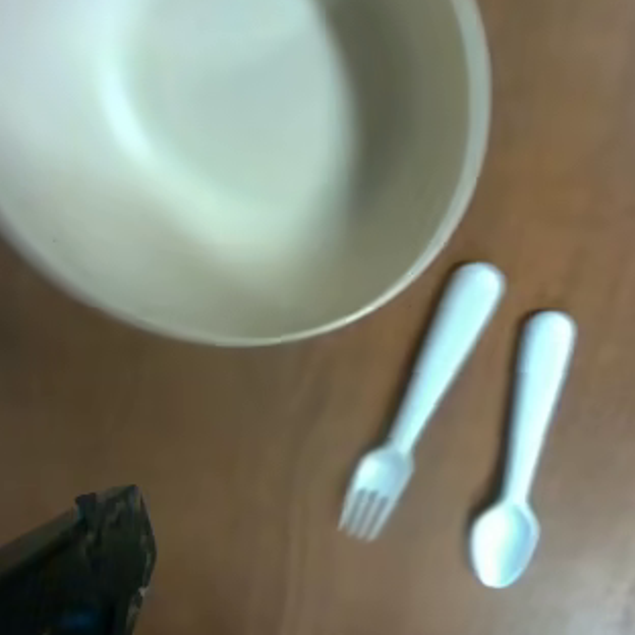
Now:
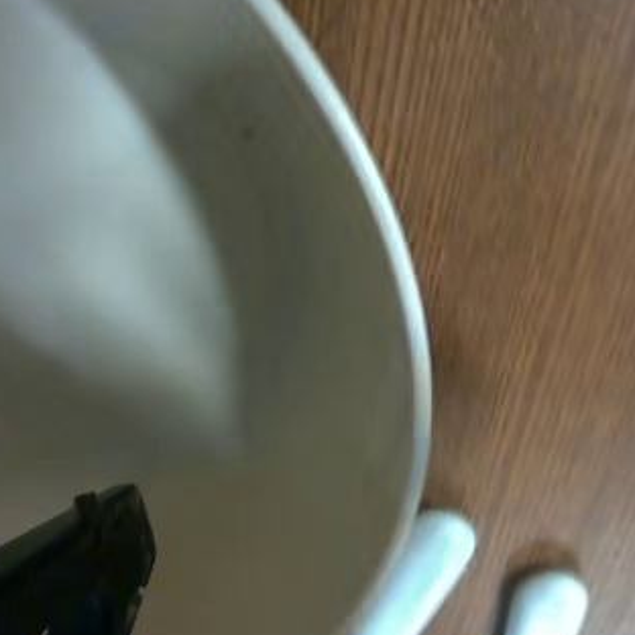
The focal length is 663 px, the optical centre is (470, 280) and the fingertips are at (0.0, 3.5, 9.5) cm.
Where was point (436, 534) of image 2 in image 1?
[477, 276]
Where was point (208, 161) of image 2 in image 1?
[354, 29]
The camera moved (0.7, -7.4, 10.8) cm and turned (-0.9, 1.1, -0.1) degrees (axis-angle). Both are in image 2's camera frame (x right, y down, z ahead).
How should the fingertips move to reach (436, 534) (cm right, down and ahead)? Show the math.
Same point in image 1: (477, 276)
Lens distortion: small
Corrected for the turn = (477, 276) rotated by (0.9, -1.1, 0.1) degrees = (464, 266)
Shift in y = 266 - 534 = -268 px
Pixels from centre = 266 - 280 = -14 px
Depth = (focal length × move down - pixels from centre × move ahead) / shift = (663 × (-7.4) - (-14) × 10.8) / (-268) = (-4906.2 - (-151.2)) / (-268) = -4755 / (-268) = 17.7 cm
Right of the camera = (x - centre x) × depth / focal length = (436 - 470) × 17.7 / 663 = -0.9 cm
Down from the camera = (y - centre y) × depth / focal length = (534 - 280) × 17.7 / 663 = 6.8 cm
Offset = (right, down, depth) - fingertips = (-0.9, 6.8, 17.7) - (0.0, 3.5, 9.5) = (-0.9, 3.3, 8.2) cm
Would closing now pinch that exact spot? no
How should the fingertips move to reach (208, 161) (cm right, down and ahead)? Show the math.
Same point in image 1: (354, 29)
Lens distortion: small
Corrected for the turn = (354, 29) rotated by (0.9, -1.1, 0.1) degrees = (341, 16)
Shift in y = 16 - 161 = -145 px
Pixels from centre = 16 - 280 = -264 px
Depth = (focal length × move down - pixels from centre × move ahead) / shift = (663 × (-7.4) - (-264) × 10.8) / (-145) = (-4906.2 - (-2851.2)) / (-145) = -2055 / (-145) = 14.2 cm
Right of the camera = (x - centre x) × depth / focal length = (208 - 470) × 14.2 / 663 = -5.6 cm
Down from the camera = (y - centre y) × depth / focal length = (161 - 280) × 14.2 / 663 = -2.5 cm
Offset = (right, down, depth) - fingertips = (-5.6, -2.5, 14.2) - (0.0, 3.5, 9.5) = (-5.6, -6.0, 4.7) cm
Would closing now pinch that exact spot? no
